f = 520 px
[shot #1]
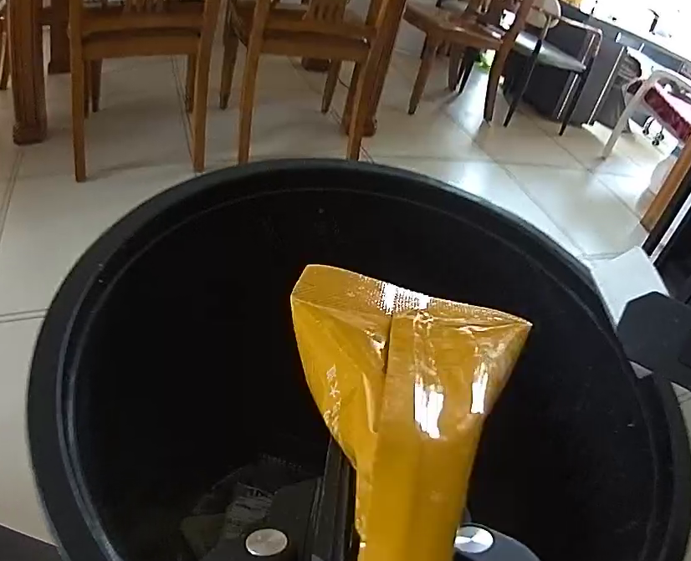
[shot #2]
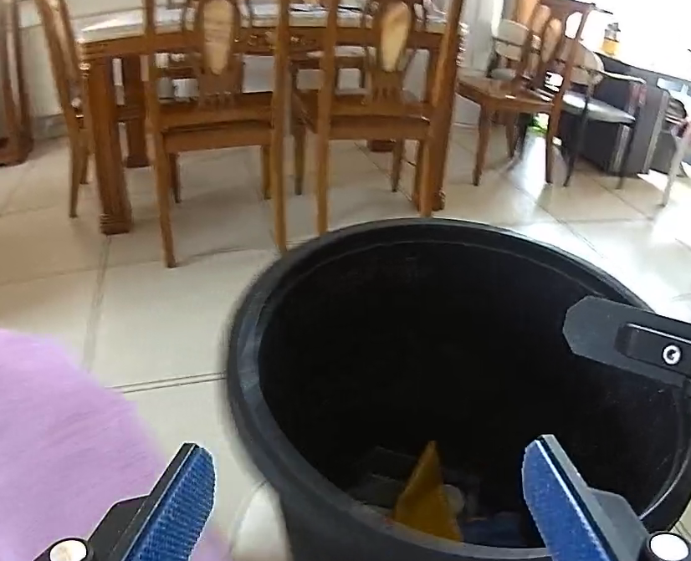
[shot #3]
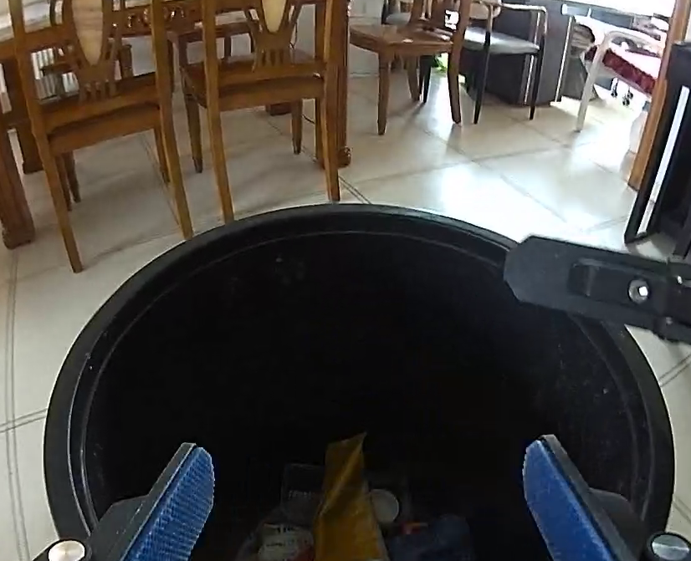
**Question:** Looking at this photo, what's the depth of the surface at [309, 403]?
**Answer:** ~38.5 centimetres

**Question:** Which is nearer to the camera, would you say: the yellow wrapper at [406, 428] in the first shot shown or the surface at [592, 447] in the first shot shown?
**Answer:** the yellow wrapper at [406, 428] in the first shot shown

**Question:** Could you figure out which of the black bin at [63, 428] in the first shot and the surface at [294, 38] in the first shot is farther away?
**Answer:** the surface at [294, 38] in the first shot

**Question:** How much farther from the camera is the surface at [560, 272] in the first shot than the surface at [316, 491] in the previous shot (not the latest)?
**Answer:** 9.9 centimetres

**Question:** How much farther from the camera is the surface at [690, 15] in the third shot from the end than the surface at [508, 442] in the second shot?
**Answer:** 265.1 centimetres

